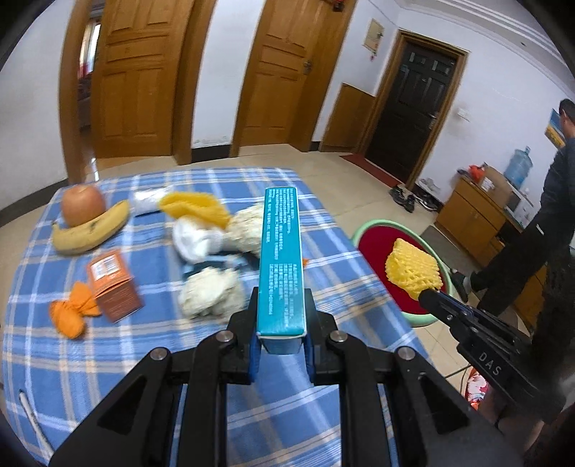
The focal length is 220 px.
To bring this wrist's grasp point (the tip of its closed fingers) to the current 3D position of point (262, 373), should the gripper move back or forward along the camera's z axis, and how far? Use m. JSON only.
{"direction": "forward", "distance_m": 0.044}

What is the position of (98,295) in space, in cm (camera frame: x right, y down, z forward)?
(-15.9, 4.9, 13.3)

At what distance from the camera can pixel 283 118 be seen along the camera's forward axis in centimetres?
210.2

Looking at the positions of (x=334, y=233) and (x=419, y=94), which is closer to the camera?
(x=334, y=233)

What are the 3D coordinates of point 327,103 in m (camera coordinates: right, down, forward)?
(0.454, -1.419, 2.010)

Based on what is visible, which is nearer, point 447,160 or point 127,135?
point 127,135

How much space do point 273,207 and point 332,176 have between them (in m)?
2.007

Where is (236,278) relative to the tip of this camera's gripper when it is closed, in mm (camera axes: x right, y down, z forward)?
(-46, 5, 77)

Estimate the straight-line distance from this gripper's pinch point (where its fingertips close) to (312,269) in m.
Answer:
0.160

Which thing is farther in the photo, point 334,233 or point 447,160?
point 447,160

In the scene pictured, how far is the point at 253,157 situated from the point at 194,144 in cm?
56.2

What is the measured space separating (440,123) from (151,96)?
2.851m

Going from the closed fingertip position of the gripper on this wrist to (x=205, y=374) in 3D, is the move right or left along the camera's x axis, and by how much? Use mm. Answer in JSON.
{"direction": "left", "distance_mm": 23}

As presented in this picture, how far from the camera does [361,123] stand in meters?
2.496

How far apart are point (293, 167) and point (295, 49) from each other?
1.233 metres

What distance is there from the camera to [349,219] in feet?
4.824

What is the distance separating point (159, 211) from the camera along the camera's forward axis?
0.962ft

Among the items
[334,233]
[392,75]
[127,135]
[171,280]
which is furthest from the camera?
[392,75]

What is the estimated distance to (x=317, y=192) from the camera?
5.404ft

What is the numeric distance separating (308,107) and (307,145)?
42.7cm

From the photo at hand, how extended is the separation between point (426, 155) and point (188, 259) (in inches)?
108.12

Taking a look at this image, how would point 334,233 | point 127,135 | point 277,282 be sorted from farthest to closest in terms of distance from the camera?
1. point 127,135
2. point 334,233
3. point 277,282

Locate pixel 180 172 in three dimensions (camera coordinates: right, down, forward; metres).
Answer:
(-0.202, -0.127, 0.382)

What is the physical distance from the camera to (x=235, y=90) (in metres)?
1.356

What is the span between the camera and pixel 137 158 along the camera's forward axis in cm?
144.6

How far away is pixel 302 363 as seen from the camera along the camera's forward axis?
0.190 m

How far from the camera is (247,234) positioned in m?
0.225
